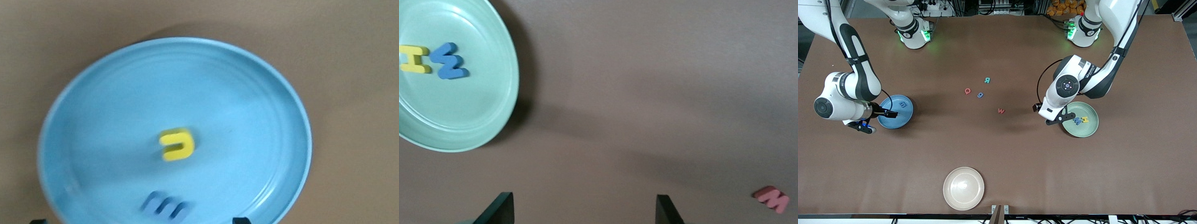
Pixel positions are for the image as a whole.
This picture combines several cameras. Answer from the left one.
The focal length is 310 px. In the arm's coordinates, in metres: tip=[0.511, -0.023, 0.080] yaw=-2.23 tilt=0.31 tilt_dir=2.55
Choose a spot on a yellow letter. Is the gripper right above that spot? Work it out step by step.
Yellow letter: at (176, 144)
Where the gripper would land: (144, 140)
Gap right in the image ~ 0.025 m
Gap up in the image ~ -0.003 m
Image right, in the arm's axes = (cos(yaw), sin(yaw)) = (cos(-2.23), sin(-2.23)) = (-0.612, -0.790)
Image up, in the arm's axes = (-sin(yaw), cos(yaw)) = (0.790, -0.612)
Move = gap right * image right + gap up * image up = 0.025 * (-0.612, -0.790) + (-0.003) * (0.790, -0.612) = (-0.018, -0.018) m
Goal = tip + move = (0.511, -0.023) + (-0.018, -0.018) = (0.493, -0.041) m
Distance to move = sqrt((-0.018)**2 + (-0.018)**2) = 0.025 m
Lined up (within 0.02 m)? 0.025 >= 0.02, so no
